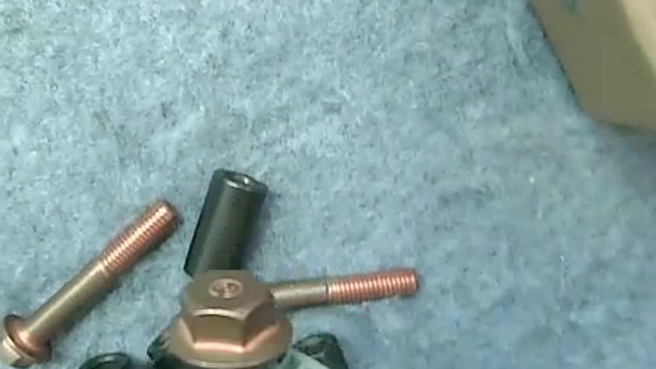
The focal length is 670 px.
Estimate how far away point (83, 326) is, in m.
0.231
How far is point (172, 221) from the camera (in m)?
0.213
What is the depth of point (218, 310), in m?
0.104
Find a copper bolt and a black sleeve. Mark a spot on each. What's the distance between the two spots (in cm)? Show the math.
Copper bolt: at (234, 323), depth ≈ 10.4 cm
Black sleeve: at (224, 220), depth ≈ 20.3 cm
Offset in the image plane ≈ 2.3 cm
Depth offset = 20.3 - 10.4 = 9.9 cm
Total distance = sqrt(offset in the image plane^2 + depth offset^2) = sqrt(2.3^2 + 9.9^2) = 10.2 cm
